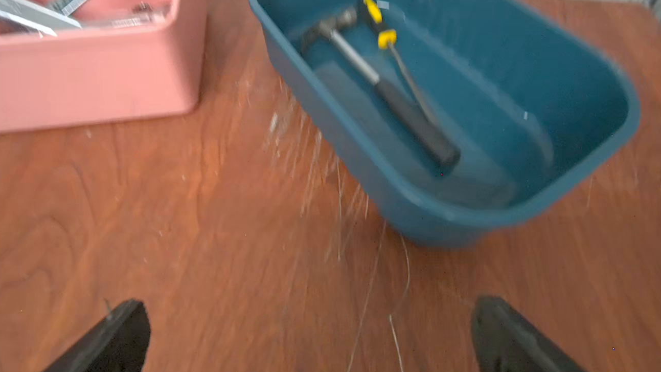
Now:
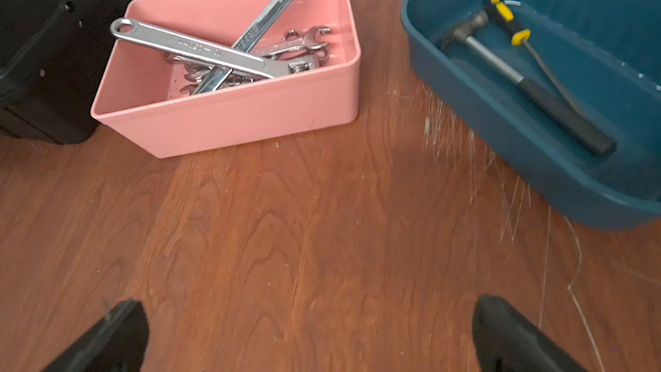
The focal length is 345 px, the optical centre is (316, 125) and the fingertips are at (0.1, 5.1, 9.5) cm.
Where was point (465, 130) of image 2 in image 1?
[313, 130]
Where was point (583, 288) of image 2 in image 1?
[404, 319]
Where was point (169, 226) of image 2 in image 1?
out of view
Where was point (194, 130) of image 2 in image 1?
out of view
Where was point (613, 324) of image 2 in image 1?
[431, 364]
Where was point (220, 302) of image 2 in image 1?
out of view
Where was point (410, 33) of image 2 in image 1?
[256, 13]
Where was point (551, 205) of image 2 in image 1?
[386, 219]
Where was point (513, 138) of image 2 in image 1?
[343, 137]
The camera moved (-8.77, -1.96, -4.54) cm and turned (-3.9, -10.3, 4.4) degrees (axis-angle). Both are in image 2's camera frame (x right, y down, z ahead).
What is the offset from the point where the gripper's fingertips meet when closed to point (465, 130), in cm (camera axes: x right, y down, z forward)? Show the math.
Same point in image 1: (313, 130)
Lens distortion: small
With the camera's turn undone = (313, 130) rotated by (3.9, 10.3, -4.4) degrees = (375, 104)
Shift in x = 375 - 465 = -90 px
Pixels from centre = 375 - 316 = 59 px
Depth = (focal length * move right - pixels from centre * move ahead) / shift = (345 * (-8.77) - 59 * (-4.54)) / (-90) = (-3025.65 - (-267.86)) / (-90) = -2757.79 / (-90) = 30.6 cm
Right of the camera = (x - centre x) * depth / focal length = (465 - 316) * 30.6 / 345 = 13.2 cm
Down from the camera = (y - centre y) * depth / focal length = (130 - 125) * 30.6 / 345 = 0.4 cm
From the fingertips = (right, down, depth) - fingertips = (13.2, 0.4, 30.6) - (0.1, 5.1, 9.5) = (13.1, -4.7, 21.1) cm
Is that point where the fingertips would close? no
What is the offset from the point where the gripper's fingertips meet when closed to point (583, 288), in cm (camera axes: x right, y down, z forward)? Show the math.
Same point in image 1: (404, 319)
Lens distortion: small
With the camera's turn undone = (404, 319) rotated by (3.9, 10.3, -4.4) degrees = (484, 291)
Shift in x = 484 - 583 = -99 px
Pixels from centre = 484 - 316 = 168 px
Depth = (focal length * move right - pixels from centre * move ahead) / shift = (345 * (-8.77) - 168 * (-4.54)) / (-99) = (-3025.65 - (-762.72)) / (-99) = -2262.93 / (-99) = 22.9 cm
Right of the camera ≈ 17.8 cm
Down from the camera ≈ 10.1 cm
From the fingertips = (right, down, depth) - fingertips = (17.8, 10.1, 22.9) - (0.1, 5.1, 9.5) = (17.7, 5.0, 13.4) cm
Is that point where the fingertips would close? no
